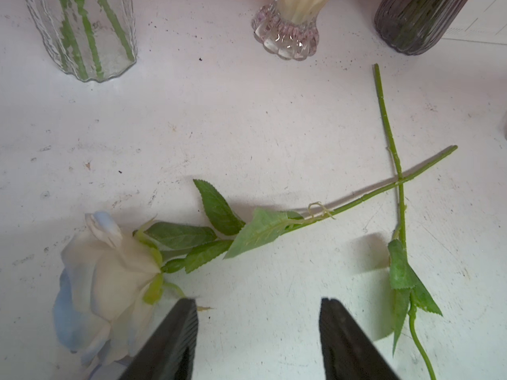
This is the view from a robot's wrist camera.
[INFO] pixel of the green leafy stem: <262, 232>
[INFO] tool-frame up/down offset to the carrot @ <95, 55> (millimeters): no carrot in this image
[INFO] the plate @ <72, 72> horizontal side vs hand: can't see any plate
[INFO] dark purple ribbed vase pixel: <424, 4>
